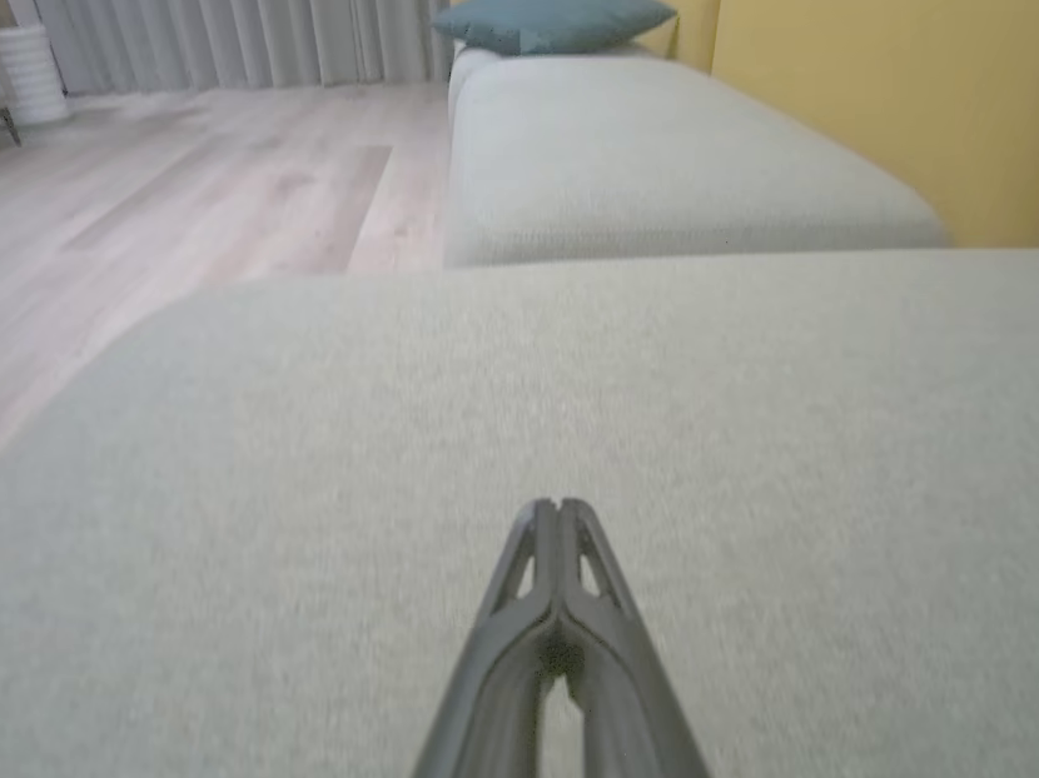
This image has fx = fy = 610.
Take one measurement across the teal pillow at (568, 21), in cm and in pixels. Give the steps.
Real span ≈ 62.0 cm
Edge pixels: (433, 21), (666, 21)
Span in the image = 666 - 433 = 233 px
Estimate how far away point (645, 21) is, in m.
1.540
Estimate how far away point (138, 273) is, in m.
1.338
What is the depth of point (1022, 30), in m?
0.601
